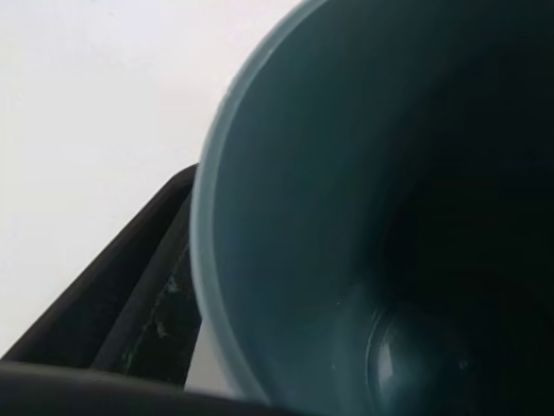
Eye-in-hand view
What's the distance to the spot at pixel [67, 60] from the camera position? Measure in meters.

0.219 meters

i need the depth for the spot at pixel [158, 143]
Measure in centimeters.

20.2 centimeters

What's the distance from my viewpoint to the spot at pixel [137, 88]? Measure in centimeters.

21.1 centimeters

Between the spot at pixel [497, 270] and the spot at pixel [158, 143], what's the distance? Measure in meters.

0.102 meters

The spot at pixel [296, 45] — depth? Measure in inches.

3.2 inches

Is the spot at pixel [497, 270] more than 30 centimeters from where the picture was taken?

Nope

